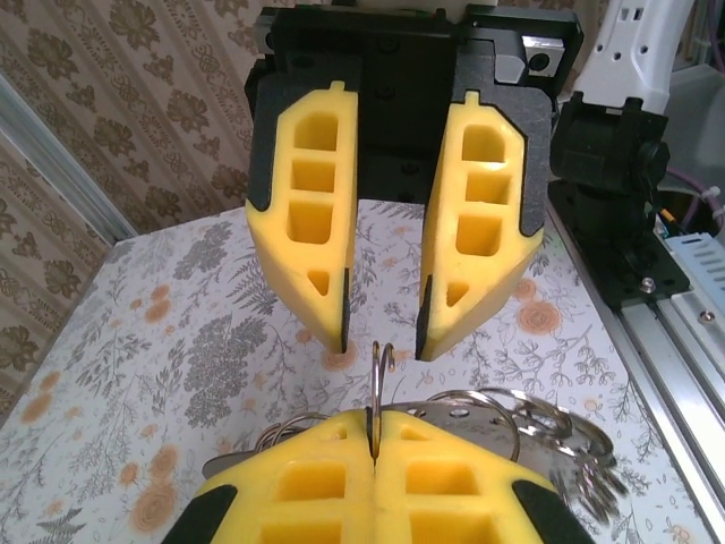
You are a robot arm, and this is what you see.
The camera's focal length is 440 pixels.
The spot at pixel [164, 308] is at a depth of 62 cm.
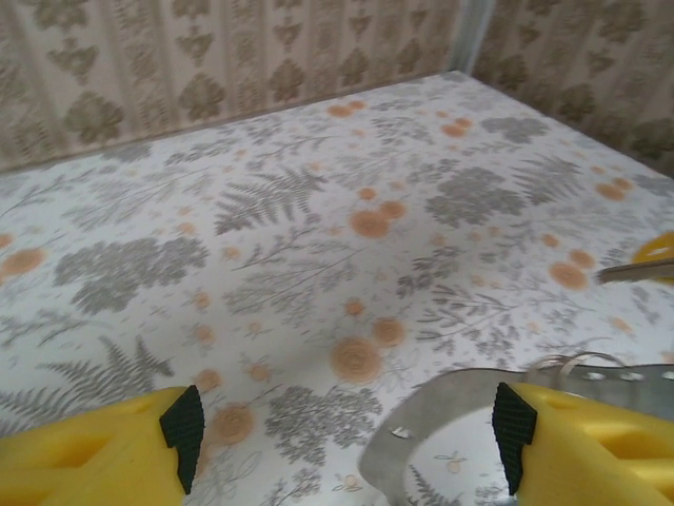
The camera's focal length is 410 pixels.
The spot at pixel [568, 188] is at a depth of 56 cm.
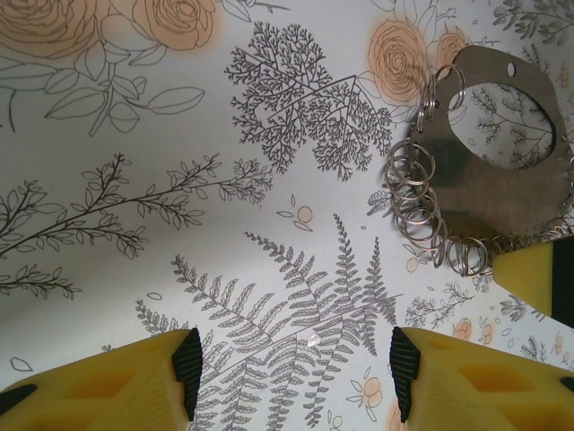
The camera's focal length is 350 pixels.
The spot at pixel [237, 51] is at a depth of 13 cm.
